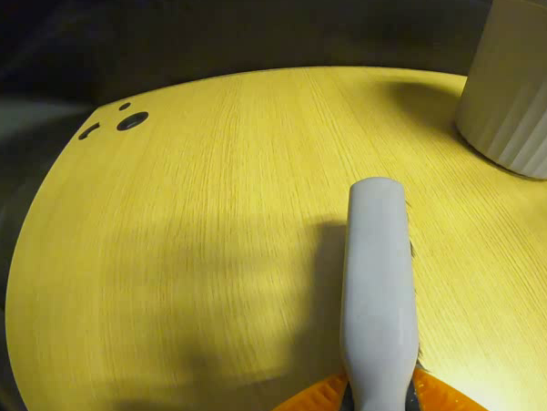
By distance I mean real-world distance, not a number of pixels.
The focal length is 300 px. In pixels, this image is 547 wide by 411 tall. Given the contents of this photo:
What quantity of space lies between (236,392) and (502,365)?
0.611ft

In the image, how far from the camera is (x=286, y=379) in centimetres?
15.2

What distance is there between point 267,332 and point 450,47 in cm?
54.0

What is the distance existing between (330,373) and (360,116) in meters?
0.311

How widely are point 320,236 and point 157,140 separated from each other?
251mm

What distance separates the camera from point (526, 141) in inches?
8.27

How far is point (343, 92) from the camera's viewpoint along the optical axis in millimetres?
375

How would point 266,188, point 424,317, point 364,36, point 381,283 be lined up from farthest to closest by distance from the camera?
point 364,36 > point 266,188 > point 424,317 > point 381,283

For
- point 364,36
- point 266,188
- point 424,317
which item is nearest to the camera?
point 424,317

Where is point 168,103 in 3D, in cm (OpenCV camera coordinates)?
(-17.3, -17.4, 40.5)

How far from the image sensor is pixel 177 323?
19.1cm

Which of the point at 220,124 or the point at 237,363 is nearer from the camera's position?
the point at 237,363

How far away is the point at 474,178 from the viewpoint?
0.249 meters

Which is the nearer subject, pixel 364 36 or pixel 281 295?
pixel 281 295

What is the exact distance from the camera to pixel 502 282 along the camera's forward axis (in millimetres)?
166

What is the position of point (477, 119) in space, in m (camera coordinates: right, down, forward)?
(0.215, -0.120, 0.255)

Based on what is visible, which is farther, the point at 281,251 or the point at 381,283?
the point at 281,251

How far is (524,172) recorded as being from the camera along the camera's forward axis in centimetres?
23.5

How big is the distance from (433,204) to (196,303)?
220 mm

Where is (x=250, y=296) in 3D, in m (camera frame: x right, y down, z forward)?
(-0.019, 0.071, 0.197)

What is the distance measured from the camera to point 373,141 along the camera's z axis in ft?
0.974

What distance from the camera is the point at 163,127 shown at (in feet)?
1.177

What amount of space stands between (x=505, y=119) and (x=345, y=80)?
0.252 metres
